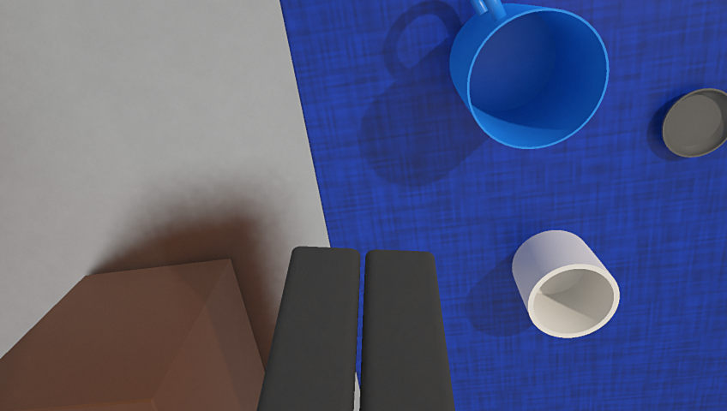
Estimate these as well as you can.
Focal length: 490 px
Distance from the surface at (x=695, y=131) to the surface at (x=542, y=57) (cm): 16.6cm
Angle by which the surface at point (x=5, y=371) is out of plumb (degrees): 0 deg
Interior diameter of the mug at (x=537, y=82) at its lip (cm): 9.4cm
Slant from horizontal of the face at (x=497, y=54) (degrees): 0 deg
